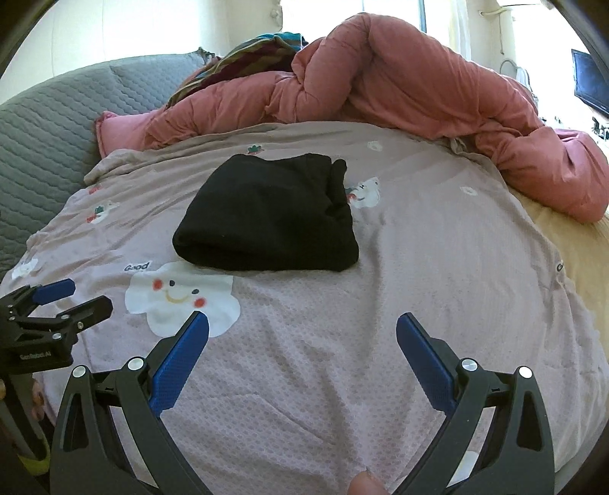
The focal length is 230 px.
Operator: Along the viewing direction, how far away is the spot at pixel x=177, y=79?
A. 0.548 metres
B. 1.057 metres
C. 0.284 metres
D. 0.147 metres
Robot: B
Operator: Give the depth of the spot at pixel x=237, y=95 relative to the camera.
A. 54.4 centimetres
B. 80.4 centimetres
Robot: A
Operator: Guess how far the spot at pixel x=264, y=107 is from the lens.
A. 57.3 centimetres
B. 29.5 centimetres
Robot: A
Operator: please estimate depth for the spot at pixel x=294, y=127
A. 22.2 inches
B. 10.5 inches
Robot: A
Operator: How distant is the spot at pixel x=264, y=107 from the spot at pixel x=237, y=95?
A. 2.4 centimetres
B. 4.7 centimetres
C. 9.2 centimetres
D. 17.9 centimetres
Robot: C
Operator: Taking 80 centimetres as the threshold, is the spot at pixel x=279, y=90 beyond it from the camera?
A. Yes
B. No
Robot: B
